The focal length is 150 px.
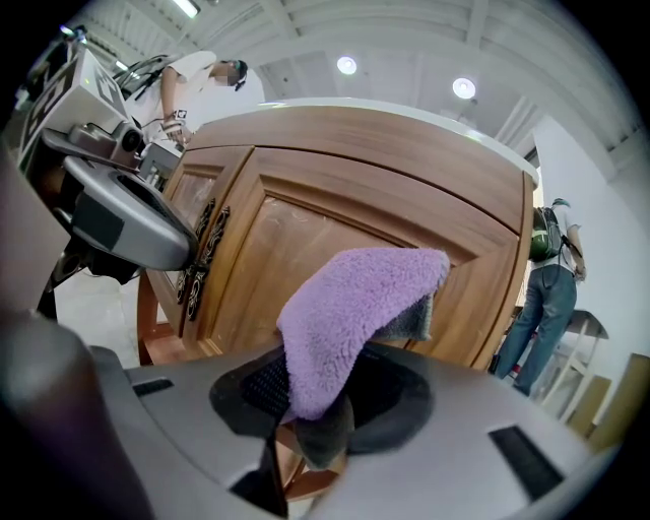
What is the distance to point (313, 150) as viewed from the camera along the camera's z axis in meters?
0.122

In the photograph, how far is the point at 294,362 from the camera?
0.068 m

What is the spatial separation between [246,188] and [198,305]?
0.465 ft

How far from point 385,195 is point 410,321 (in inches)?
3.55

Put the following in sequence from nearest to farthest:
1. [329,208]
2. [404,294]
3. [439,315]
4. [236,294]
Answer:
[404,294], [439,315], [329,208], [236,294]

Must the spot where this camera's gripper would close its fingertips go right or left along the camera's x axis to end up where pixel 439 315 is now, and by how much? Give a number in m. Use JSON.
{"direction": "right", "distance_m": 0.083}

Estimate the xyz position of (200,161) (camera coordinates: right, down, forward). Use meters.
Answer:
(-0.211, -0.170, 0.189)

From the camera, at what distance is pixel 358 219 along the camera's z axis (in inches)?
4.25

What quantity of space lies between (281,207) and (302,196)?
2.2 cm

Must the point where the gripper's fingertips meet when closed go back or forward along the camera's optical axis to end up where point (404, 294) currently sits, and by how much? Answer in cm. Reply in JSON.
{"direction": "back", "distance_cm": 4.2}

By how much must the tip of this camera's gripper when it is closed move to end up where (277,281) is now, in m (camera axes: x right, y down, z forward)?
(-0.033, -0.036, 0.018)

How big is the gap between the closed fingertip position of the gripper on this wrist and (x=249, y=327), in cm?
6.9

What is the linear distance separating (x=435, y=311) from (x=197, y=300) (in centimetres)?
22.6

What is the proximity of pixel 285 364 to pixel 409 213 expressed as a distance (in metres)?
0.119

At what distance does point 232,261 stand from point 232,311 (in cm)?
5.0

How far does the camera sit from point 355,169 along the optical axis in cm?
10.8

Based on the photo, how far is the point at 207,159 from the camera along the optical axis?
0.180 meters

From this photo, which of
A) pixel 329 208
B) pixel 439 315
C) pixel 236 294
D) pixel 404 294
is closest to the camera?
pixel 404 294

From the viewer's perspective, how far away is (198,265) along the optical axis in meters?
0.136

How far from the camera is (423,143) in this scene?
0.095 metres

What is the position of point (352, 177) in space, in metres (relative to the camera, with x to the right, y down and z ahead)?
(0.021, -0.066, 0.108)

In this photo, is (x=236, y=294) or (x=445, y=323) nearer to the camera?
(x=445, y=323)

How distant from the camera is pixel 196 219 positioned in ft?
0.558

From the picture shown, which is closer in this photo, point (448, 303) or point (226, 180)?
point (448, 303)

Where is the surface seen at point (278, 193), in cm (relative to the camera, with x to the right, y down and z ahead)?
(-4.3, -6.3, 13.1)

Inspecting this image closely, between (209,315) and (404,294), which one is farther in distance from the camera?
(209,315)

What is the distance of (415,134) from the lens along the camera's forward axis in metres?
0.097
